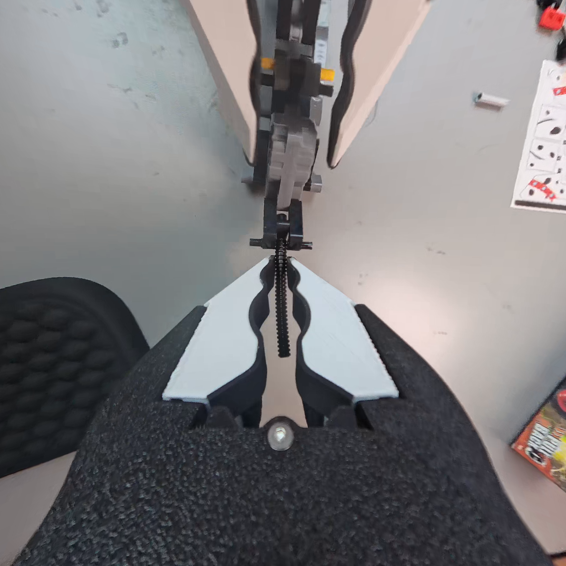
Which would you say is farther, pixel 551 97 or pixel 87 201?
pixel 551 97

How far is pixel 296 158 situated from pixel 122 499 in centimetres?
13.3

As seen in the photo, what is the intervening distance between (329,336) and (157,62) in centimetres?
19.7

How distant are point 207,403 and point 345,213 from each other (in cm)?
16.4

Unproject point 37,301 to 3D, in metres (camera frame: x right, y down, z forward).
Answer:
(-0.157, 0.012, 0.152)

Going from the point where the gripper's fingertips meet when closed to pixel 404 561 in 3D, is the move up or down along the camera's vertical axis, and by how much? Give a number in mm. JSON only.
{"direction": "down", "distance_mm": 58}

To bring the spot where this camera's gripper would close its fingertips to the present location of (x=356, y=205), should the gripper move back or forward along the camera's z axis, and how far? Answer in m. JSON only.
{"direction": "forward", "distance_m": 0.032}

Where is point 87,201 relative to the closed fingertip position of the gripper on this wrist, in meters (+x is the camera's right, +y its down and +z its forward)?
(-0.132, -0.041, 0.008)

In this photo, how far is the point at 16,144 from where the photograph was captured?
14.9cm

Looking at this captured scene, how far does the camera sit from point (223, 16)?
79 millimetres

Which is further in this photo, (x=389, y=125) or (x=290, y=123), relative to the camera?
(x=389, y=125)

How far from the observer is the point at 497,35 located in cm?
17.2

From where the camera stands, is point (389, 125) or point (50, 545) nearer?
point (50, 545)

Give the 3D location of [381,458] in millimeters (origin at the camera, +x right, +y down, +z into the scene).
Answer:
(20, 36, 48)

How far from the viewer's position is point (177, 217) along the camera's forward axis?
17.0cm

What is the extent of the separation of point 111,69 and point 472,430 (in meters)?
0.245

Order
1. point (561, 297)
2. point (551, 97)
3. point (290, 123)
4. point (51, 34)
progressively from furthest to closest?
1. point (561, 297)
2. point (551, 97)
3. point (51, 34)
4. point (290, 123)

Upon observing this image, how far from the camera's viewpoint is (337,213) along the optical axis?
184 millimetres

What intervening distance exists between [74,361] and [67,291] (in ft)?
0.156

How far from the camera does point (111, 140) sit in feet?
0.510

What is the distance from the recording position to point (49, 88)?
0.479 ft

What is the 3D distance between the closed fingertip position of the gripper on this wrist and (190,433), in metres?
0.113

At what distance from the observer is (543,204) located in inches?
8.00

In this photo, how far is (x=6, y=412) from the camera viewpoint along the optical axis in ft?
0.529

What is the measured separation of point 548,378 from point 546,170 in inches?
7.99

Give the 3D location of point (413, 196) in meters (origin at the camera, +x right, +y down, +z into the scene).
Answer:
(0.103, -0.069, 0.188)

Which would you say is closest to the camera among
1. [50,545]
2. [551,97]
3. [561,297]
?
[50,545]
